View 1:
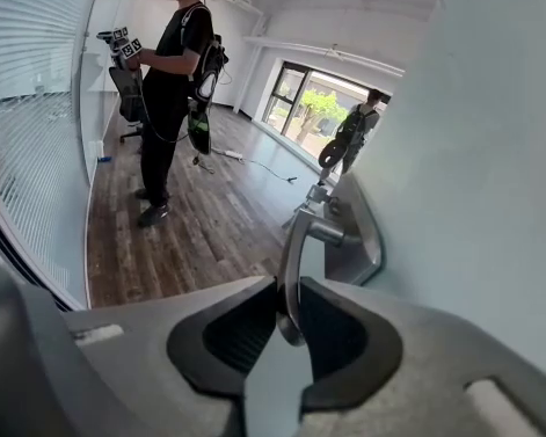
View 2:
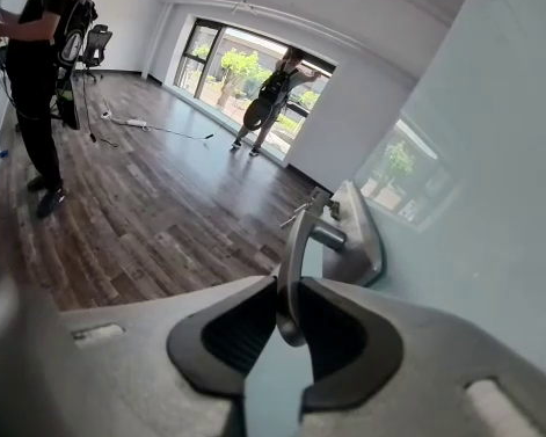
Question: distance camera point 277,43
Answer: around 2.02 meters

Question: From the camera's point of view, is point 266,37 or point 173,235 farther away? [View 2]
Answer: point 266,37

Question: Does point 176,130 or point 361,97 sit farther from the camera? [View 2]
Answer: point 176,130

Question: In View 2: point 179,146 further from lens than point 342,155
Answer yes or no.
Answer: no

